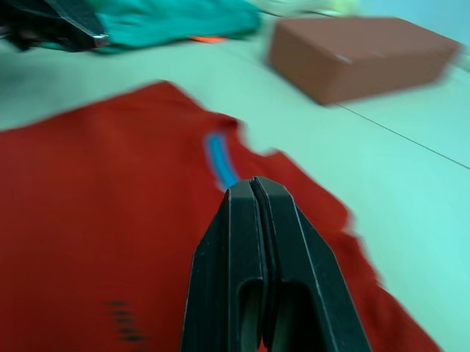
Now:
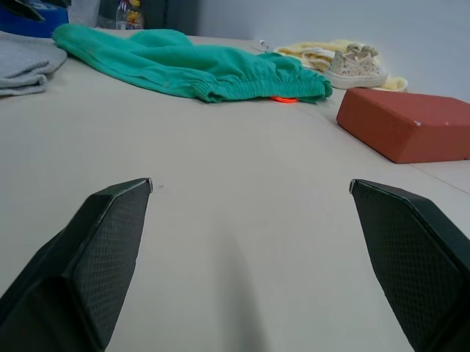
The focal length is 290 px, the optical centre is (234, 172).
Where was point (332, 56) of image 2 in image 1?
out of view
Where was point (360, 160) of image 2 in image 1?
[283, 107]
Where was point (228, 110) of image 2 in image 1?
[136, 60]
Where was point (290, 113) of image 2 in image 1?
[213, 55]
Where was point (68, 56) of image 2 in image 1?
out of view
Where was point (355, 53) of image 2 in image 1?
out of view
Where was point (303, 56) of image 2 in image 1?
out of view
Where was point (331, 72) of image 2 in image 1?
out of view
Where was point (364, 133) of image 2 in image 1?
[292, 73]
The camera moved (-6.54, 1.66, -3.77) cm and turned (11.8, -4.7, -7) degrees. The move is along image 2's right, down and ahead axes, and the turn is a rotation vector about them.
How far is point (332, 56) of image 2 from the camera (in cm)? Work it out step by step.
Same point in image 1: out of view, so can't triangulate
Depth by eye ~ 67.7 cm
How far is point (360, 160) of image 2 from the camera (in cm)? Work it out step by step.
Same point in image 1: (283, 107)
Lens distortion: small
Without the rotation = (283, 107) rotated by (-11.8, 4.7, 7) degrees = (310, 175)
Disparity in x = 310 - 360 = -50 px
Pixels from centre = 310 - 234 = 76 px
Depth = (focal length * move right - pixels from centre * move ahead) / disparity = (290 * (-6.54) - 76 * (-3.77)) / (-50) = (-1896.6 - (-286.52)) / (-50) = -1610.08 / (-50) = 32.2 cm
